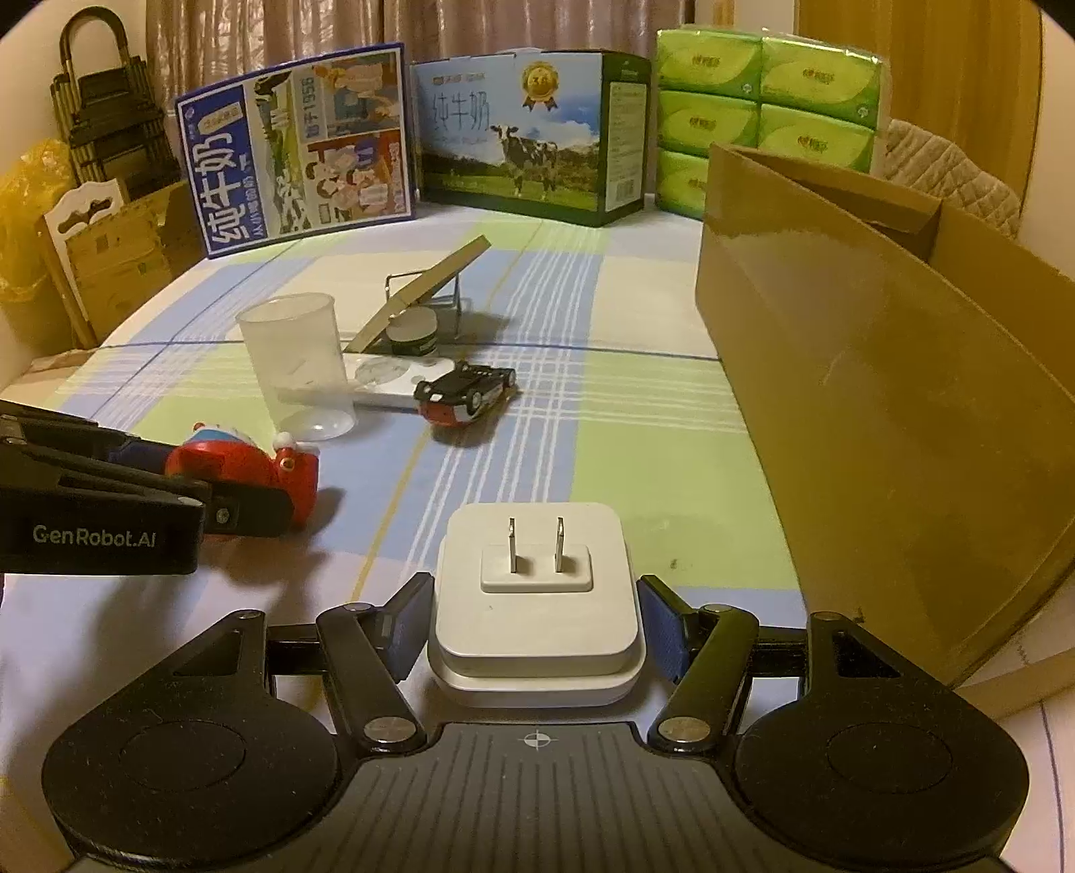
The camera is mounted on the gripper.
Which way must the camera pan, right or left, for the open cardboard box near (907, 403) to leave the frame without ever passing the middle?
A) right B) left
B)
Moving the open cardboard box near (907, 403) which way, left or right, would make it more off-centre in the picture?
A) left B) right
B)
